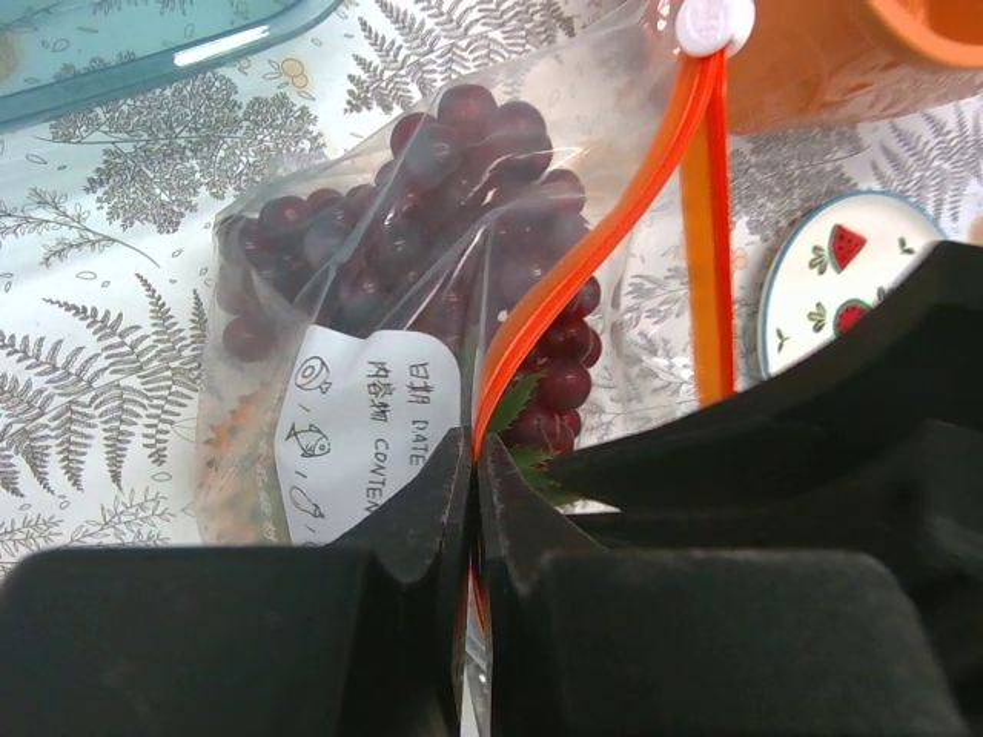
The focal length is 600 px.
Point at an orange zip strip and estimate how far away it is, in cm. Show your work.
Position in the image: (547, 298)
Edges: (476, 414), (720, 53)
Size in the image = √((720 - 476)² + (414 - 53)²) = 436 px
True size ≈ 9.9 cm
Distance = focal length × true size / size in the image = 600 × 9.9 / 436 = 13.6 cm
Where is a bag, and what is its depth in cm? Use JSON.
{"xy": [427, 326], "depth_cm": 17.0}
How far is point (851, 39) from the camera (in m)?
0.255
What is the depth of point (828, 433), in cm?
13.0
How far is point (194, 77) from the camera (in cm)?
31.1
